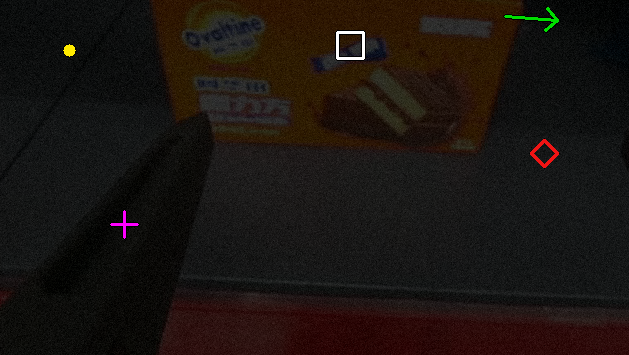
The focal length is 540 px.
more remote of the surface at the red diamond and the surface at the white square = surface at the red diamond
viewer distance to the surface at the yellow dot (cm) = 38.1
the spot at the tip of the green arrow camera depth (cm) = 44.4
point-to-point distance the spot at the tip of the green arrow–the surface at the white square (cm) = 27.4
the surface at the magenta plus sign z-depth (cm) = 9.5
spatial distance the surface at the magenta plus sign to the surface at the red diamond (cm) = 28.5
